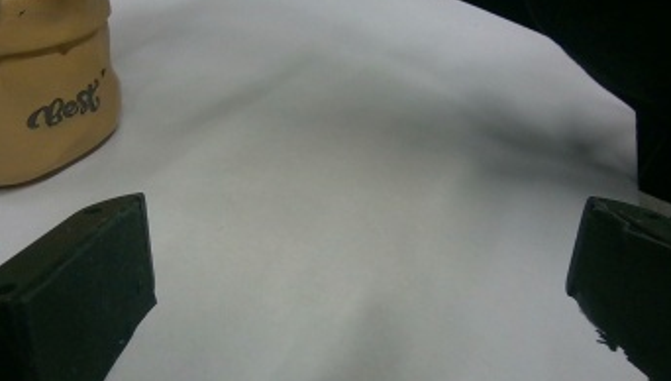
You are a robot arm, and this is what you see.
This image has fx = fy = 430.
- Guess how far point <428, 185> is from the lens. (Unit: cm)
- 24.4 cm
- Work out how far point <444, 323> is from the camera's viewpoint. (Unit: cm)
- 18.1 cm
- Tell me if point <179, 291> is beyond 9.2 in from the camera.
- No
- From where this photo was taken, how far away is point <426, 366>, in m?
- 0.165 m
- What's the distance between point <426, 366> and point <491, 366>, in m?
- 0.028 m
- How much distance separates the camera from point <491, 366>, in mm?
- 172 mm
